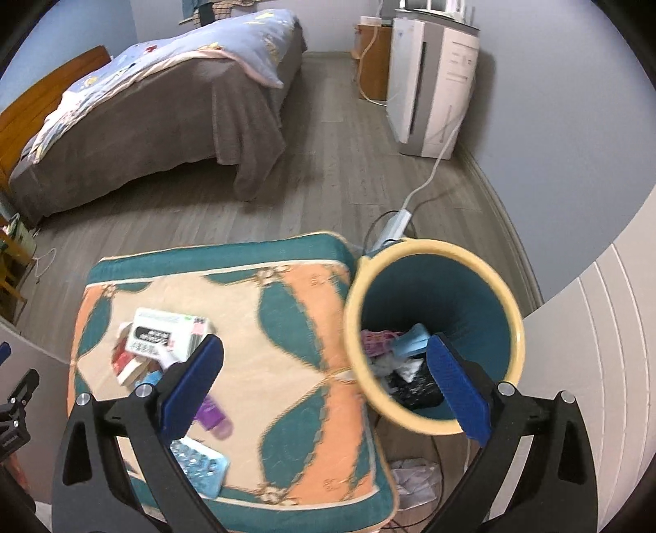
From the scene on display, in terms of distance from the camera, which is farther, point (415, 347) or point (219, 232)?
point (219, 232)

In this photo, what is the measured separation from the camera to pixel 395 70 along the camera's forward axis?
0.78m

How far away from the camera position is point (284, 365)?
0.28m

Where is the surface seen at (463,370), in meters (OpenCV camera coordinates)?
(0.050, 0.036, 0.076)

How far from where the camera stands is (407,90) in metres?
0.70

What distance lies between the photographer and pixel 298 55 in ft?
4.43

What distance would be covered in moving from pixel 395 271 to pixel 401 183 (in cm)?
58.3

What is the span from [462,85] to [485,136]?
0.670ft

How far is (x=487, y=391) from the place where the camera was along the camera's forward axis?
0.06 meters

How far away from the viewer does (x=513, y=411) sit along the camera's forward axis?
0.163ft

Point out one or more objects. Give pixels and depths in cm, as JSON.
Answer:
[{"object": "yellow-rimmed teal bin", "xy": [434, 250], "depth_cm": 33.6}, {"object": "pink wrapper", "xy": [379, 340], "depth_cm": 45.9}, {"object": "light blue mask", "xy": [412, 340], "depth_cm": 42.2}, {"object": "blister pack", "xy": [201, 465], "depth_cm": 20.8}]

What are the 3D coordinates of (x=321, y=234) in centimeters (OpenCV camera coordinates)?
(-0.5, -5.3, 39.2)

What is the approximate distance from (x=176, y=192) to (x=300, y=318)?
833 millimetres

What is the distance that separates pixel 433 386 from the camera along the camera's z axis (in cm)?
37.7

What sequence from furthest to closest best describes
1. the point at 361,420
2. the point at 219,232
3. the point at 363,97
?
the point at 363,97 → the point at 219,232 → the point at 361,420

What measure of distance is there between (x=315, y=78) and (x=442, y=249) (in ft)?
6.25

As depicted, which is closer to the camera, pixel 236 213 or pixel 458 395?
pixel 458 395

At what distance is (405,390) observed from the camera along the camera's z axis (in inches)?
15.89
